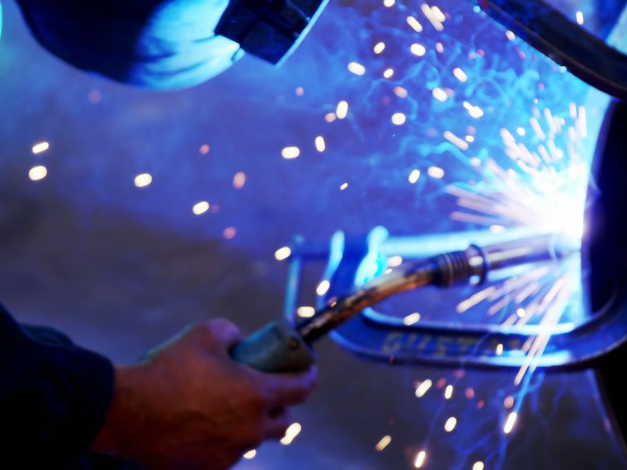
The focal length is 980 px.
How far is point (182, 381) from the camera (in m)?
0.72
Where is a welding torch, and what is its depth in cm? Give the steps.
Pixel: (399, 279)
Edges: (233, 357), (570, 237)
Size in the image = √((570 − 233)² + (357 − 237)²) = 358 px
Real size ≈ 27.4 cm
Distance = focal length × real size ÷ size in the image = 980 × 27.4 ÷ 358 = 75.0 cm
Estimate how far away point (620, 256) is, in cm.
73.7
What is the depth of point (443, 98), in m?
1.01
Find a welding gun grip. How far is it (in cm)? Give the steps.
Pixel: (274, 349)
Edges: (231, 348), (314, 354)
Size in the image = √((314 − 231)² + (354 − 348)²) = 83 px
Real size ≈ 6.3 cm
Distance = focal length × real size ÷ size in the image = 980 × 6.3 ÷ 83 = 74.4 cm
